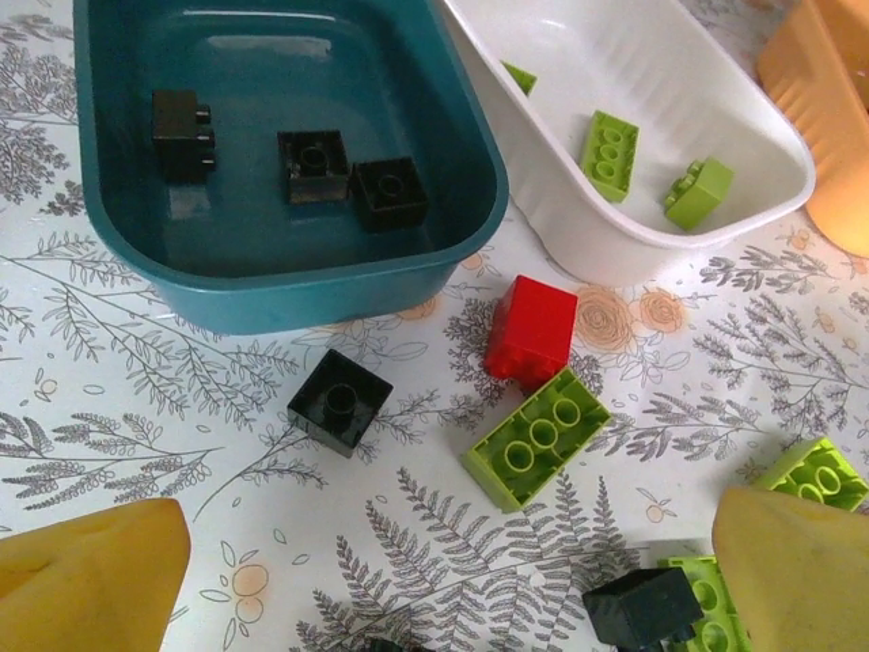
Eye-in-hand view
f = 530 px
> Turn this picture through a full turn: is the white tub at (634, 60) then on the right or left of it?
Right
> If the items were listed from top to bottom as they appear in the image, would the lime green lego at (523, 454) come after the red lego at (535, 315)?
Yes
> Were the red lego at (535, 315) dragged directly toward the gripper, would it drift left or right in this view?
Left
